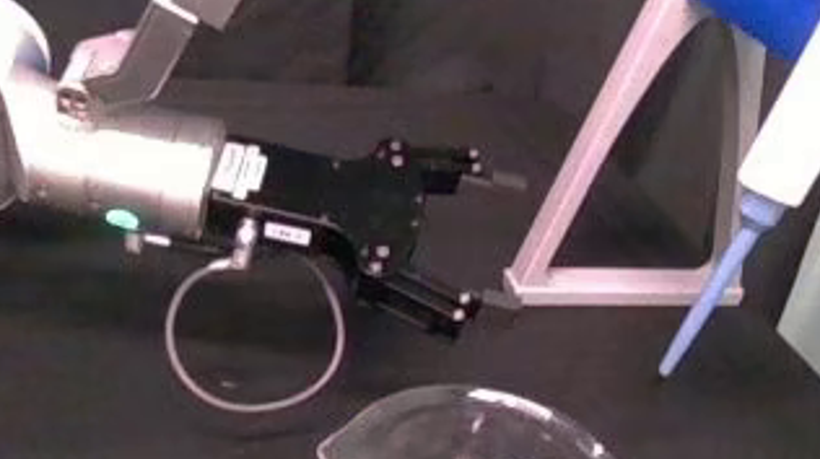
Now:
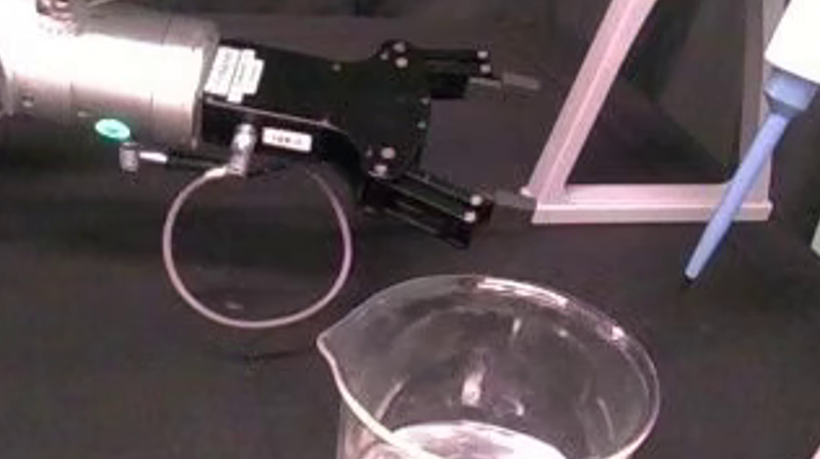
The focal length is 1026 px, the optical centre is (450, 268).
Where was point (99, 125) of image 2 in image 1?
[110, 215]
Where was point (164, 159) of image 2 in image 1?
[168, 243]
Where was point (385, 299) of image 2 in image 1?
[380, 409]
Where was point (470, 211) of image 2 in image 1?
[459, 309]
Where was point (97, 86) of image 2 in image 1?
[110, 180]
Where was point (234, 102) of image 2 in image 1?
[239, 198]
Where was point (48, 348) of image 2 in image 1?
[49, 423]
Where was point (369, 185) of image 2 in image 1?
[364, 280]
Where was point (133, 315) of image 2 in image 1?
[131, 391]
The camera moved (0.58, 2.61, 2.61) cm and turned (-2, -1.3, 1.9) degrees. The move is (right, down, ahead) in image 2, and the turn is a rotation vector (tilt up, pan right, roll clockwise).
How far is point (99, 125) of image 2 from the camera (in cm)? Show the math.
Same point in image 1: (110, 215)
Lens distortion: small
Without the rotation = (110, 215) rotated by (2, 1.3, -1.9) degrees = (133, 190)
Disparity in y = 190 − 125 = 65 px
Pixels from centre = 190 − 268 = -78 px
Depth = (focal length × move down − pixels from centre × move ahead) ÷ disparity = (1026 × 2.61 − (-78) × 2.61) ÷ 65 = (2677.86 − (-203.58)) ÷ 65 = 2881.44 ÷ 65 = 44.3 cm
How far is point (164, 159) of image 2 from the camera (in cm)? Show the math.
Same point in image 1: (168, 243)
Lens distortion: small
Without the rotation = (168, 243) rotated by (2, 1.3, -1.9) degrees = (191, 216)
Disparity in y = 216 − 159 = 57 px
Pixels from centre = 216 − 268 = -52 px
Depth = (focal length × move down − pixels from centre × move ahead) ÷ disparity = (1026 × 2.61 − (-52) × 2.61) ÷ 57 = (2677.86 − (-135.72)) ÷ 57 = 2813.58 ÷ 57 = 49.4 cm
